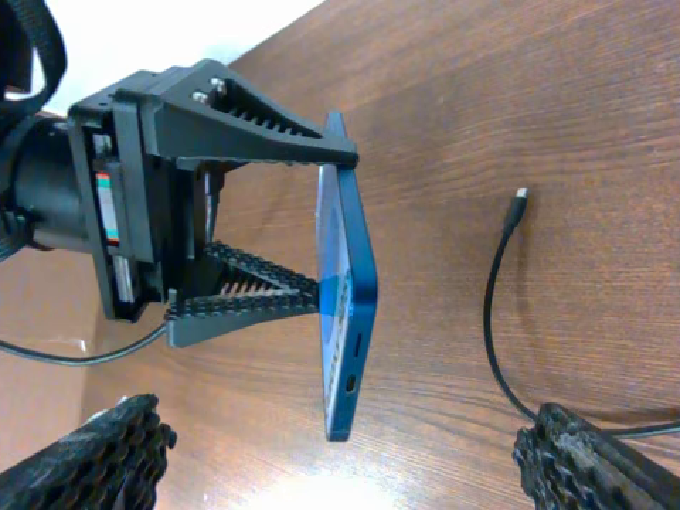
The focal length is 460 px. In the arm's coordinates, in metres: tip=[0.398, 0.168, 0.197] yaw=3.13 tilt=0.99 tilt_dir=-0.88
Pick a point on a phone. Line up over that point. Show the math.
Phone: pixel (347, 274)
Where the gripper would land: (629, 397)
Error right in the image ≈ -0.019 m
Error up in the image ≈ 0.038 m
Image right, in the arm's axes = (cos(yaw), sin(yaw)) = (cos(3.13), sin(3.13)) = (-1.000, 0.012)
Image up, in the arm's axes = (-sin(yaw), cos(yaw)) = (-0.012, -1.000)
Move = error right * image right + error up * image up = -0.019 * (-1.000, 0.012) + 0.038 * (-0.012, -1.000) = (0.019, -0.038) m
Goal = tip + move = (0.398, 0.168) + (0.019, -0.038) = (0.417, 0.130) m
Distance to move = sqrt(0.019^2 + (-0.038)^2) = 0.042 m
Already lined up (within 0.02 m)? 0.042 >= 0.02, so no
